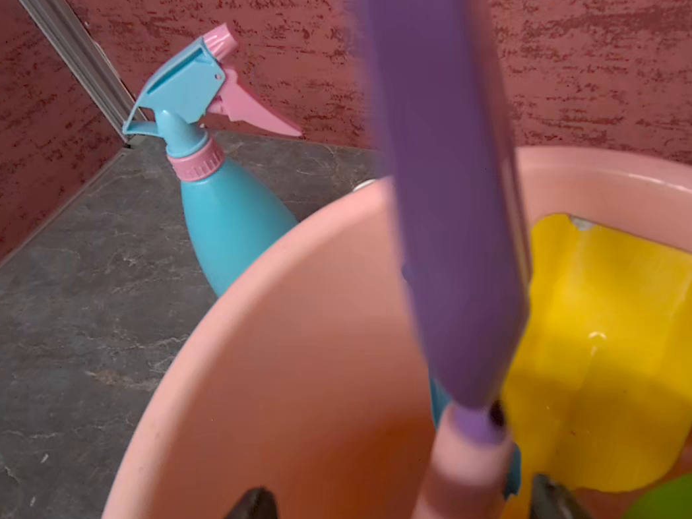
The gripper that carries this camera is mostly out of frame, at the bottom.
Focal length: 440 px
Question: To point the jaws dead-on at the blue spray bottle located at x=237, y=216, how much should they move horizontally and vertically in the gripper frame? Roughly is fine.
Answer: The in-plane displacement from the gripper axis to the blue spray bottle located at x=237, y=216 amounts to 0.11 metres left and 0.02 metres down.

